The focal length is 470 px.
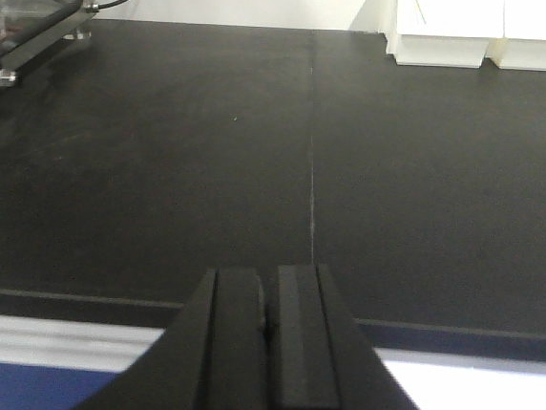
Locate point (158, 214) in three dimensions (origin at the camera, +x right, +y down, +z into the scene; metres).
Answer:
(-0.095, 0.008, 0.392)

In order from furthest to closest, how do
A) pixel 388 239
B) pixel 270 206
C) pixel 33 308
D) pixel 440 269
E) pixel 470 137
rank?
pixel 470 137, pixel 270 206, pixel 388 239, pixel 440 269, pixel 33 308

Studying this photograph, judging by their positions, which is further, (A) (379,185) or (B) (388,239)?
(A) (379,185)

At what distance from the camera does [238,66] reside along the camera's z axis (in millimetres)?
715

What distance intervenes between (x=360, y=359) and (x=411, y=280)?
273mm

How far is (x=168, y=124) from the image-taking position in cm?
53.7

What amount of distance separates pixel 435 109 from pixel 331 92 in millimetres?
136

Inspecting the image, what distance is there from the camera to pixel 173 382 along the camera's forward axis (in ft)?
0.24

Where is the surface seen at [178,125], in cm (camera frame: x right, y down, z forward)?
(-10.8, -9.1, 53.5)

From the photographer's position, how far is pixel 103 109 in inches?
22.21

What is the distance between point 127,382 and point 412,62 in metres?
0.75

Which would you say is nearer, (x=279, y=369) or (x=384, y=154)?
(x=279, y=369)

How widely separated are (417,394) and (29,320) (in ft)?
0.89

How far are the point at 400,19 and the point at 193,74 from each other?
12.60 inches

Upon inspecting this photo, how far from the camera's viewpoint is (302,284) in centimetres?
10.6

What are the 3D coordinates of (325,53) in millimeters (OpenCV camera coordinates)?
(89, -256, 783)

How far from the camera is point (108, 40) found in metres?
0.81

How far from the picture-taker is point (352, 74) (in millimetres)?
699

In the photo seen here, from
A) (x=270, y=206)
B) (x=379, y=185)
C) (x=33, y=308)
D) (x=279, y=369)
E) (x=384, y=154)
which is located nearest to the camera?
(x=279, y=369)

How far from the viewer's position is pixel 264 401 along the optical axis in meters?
0.07

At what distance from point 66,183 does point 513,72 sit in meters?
0.66

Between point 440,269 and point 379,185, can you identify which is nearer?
point 440,269

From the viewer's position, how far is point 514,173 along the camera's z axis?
0.47m
